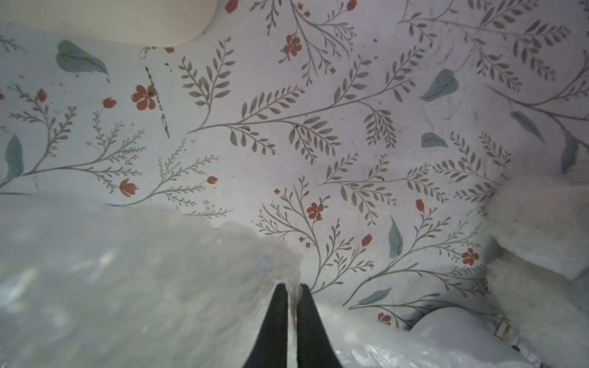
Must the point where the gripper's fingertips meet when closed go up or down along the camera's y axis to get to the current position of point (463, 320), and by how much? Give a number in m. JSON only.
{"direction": "down", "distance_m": 0.051}

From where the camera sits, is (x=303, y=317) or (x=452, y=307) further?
(x=452, y=307)

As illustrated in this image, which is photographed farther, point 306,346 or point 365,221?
point 365,221

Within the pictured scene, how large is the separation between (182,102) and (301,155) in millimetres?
92

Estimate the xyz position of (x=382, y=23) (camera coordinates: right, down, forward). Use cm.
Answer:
(6.7, -10.8, 15.2)

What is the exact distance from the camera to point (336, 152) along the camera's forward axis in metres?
0.16

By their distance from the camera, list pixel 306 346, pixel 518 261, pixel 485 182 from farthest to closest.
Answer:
1. pixel 485 182
2. pixel 518 261
3. pixel 306 346

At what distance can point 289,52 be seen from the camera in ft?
0.48

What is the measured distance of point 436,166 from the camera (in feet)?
0.54

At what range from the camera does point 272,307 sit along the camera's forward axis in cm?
7.3

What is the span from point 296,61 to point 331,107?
4.0 centimetres

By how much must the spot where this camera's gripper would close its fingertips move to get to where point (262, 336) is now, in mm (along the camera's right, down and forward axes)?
(-10, -7, -33)

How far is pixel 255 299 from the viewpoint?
0.519ft

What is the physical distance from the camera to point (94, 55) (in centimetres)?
13.7

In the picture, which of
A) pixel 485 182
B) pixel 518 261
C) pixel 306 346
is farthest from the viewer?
pixel 485 182

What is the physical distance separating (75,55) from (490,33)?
30.1 cm

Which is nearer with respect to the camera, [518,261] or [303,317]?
[303,317]

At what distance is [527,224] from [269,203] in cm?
17.2

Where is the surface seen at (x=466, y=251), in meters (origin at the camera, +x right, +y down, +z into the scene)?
(0.148, 0.056, 0.174)

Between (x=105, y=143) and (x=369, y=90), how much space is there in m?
0.19

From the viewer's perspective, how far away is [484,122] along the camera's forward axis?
166mm

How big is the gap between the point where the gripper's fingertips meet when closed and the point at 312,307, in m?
0.02

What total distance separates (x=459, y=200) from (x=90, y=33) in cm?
29.2

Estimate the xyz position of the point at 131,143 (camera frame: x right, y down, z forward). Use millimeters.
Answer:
(-113, -24, 144)

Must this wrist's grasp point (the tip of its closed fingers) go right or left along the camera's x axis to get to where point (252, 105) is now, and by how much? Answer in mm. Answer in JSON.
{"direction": "left", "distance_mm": 30}

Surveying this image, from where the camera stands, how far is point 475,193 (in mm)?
170

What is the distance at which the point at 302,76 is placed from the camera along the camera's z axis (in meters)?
0.15
